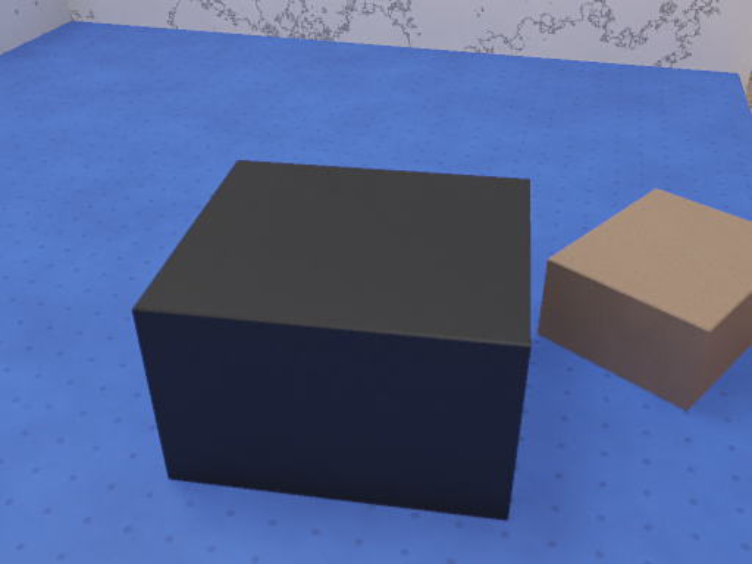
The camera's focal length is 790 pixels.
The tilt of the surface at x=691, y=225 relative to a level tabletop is 0 degrees.
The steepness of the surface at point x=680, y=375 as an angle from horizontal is 90 degrees.
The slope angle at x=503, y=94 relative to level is 0 degrees.
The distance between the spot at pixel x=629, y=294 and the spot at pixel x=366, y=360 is 15.7 cm.
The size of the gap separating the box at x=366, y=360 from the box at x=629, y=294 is 1.3 cm.
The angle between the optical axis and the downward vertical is 56 degrees.
